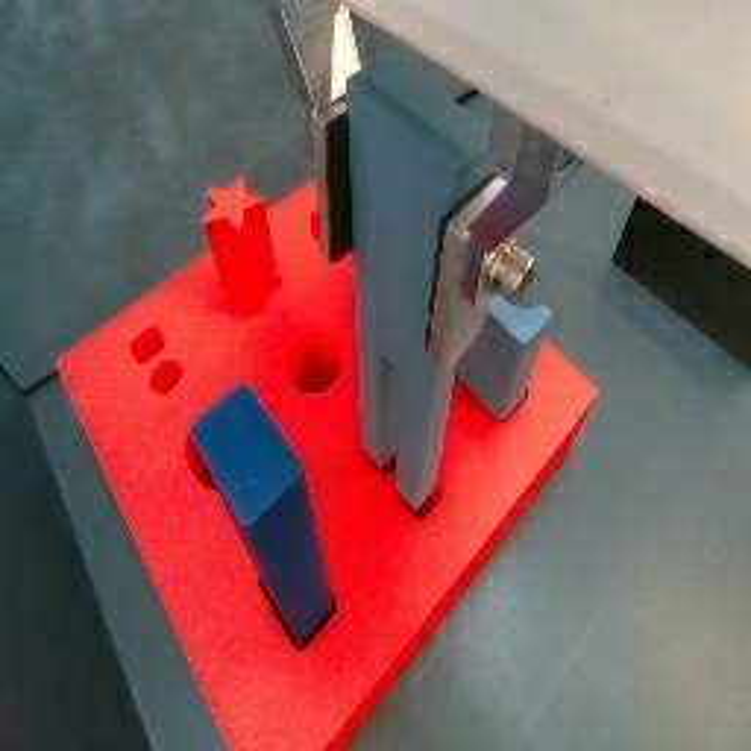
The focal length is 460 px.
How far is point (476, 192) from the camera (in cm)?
11.1
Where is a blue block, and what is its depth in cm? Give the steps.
Pixel: (250, 462)
Opposite edges: (242, 530), (309, 498)
Span in the image = sqrt((309 - 242)^2 + (530 - 498)^2) = 74 px
Physical span: about 2.1 cm
Depth = focal length * physical span / span in the image = 460 * 2.1 / 74 = 13.1 cm
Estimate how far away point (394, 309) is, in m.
0.153
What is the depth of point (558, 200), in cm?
41.6
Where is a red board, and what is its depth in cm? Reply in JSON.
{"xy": [394, 576], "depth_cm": 21.6}
